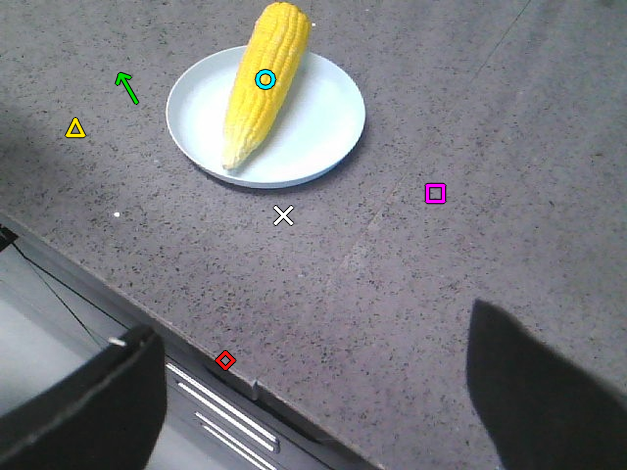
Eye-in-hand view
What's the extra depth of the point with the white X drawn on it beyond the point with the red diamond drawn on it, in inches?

2.9

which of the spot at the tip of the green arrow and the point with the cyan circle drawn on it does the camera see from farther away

spot at the tip of the green arrow

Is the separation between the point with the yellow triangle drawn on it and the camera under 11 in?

no

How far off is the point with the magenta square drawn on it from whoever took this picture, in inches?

16.8

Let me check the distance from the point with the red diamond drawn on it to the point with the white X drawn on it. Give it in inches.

5.1

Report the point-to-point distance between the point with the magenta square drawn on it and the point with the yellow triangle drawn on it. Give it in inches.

13.1

